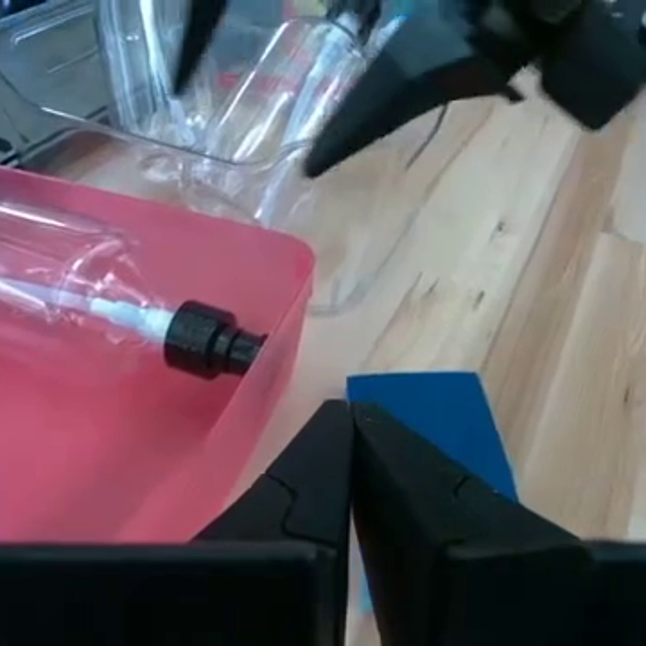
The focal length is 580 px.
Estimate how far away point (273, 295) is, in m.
0.260
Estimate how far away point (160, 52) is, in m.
0.378
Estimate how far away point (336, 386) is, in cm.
28.1
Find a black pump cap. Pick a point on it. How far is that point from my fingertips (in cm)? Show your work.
Where the fingertips would meet: pixel (352, 430), depth ≈ 11.0 cm
Black pump cap: pixel (212, 349), depth ≈ 23.5 cm
Forward = object depth − fingertip depth = 23.5 − 11.0 = 12.5 cm
Right of the fingertips ≈ -4.5 cm
Down from the fingertips ≈ -1.1 cm
Total distance = √(forward² + right² + down²) = √(12.5² + (-4.5)² + (-1.1)²) = 13.3 cm
